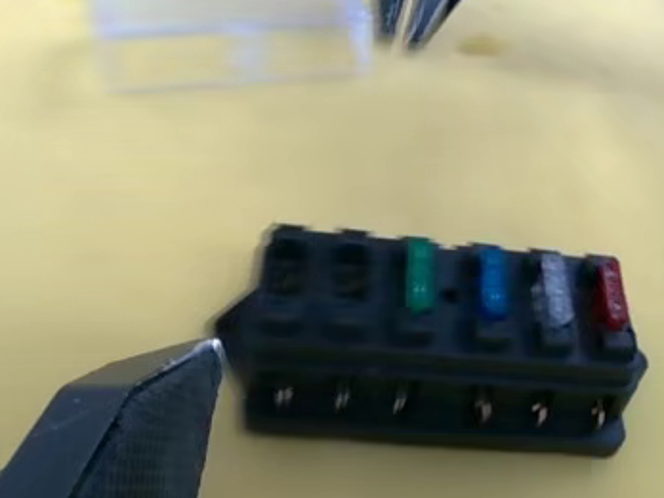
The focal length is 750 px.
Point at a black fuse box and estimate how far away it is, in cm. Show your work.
Location: (411, 340)
Endpoints: (216, 324), (646, 359)
Span in the image = sqrt((646 - 216)^2 + (359 - 324)^2) = 431 px
Physical span ≈ 10.6 cm
Distance = focal length * physical span / span in the image = 750 * 10.6 / 431 = 18.4 cm
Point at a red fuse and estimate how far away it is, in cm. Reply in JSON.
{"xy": [609, 292], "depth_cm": 17.8}
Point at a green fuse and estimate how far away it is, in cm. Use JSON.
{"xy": [418, 250], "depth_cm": 17.8}
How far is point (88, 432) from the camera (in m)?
0.07
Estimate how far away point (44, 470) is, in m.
0.06
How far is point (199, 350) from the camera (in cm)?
9.5
